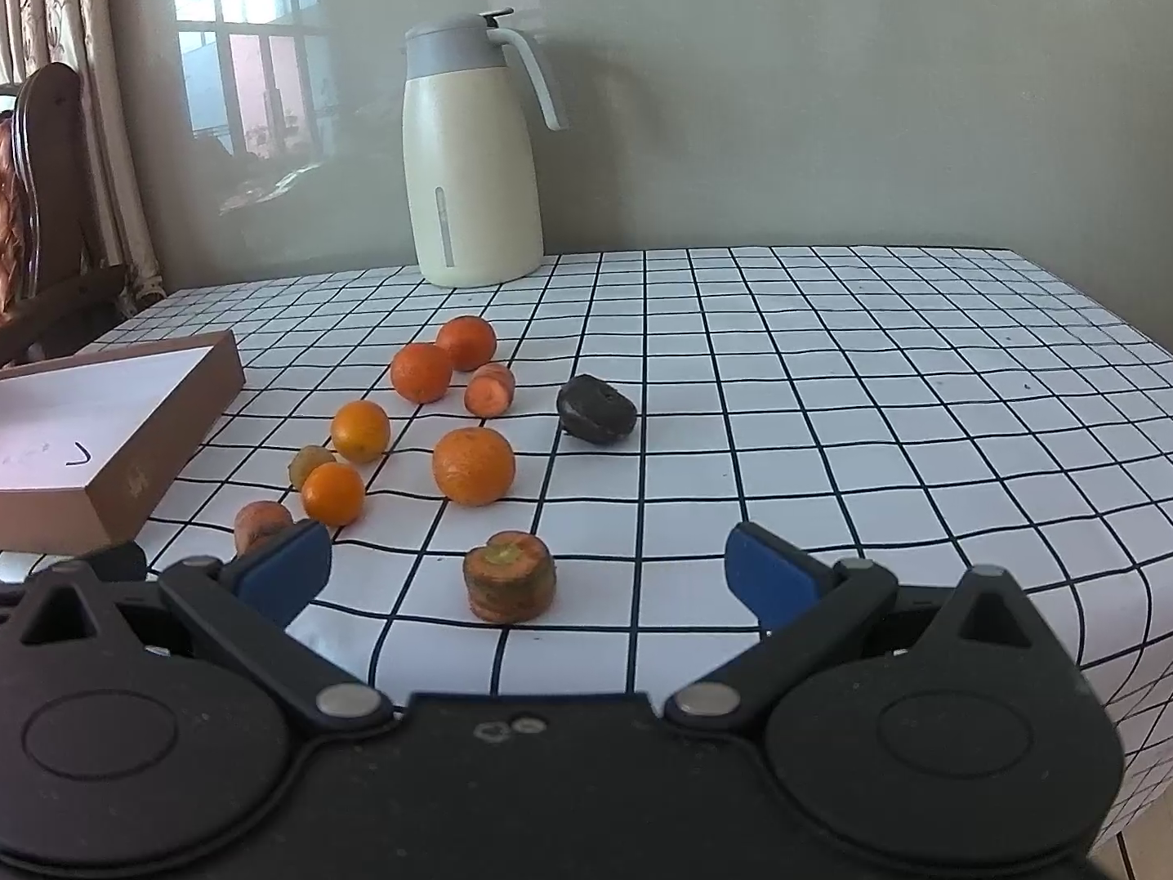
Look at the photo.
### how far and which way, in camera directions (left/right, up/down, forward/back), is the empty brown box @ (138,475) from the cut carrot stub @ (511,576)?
21.8 centimeters to the left / 1.7 centimeters up / 8.1 centimeters forward

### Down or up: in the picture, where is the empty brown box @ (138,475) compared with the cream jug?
down

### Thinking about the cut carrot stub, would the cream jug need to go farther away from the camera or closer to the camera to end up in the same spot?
closer

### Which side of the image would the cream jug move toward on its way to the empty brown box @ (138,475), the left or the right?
left

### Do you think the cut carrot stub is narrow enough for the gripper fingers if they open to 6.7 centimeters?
yes

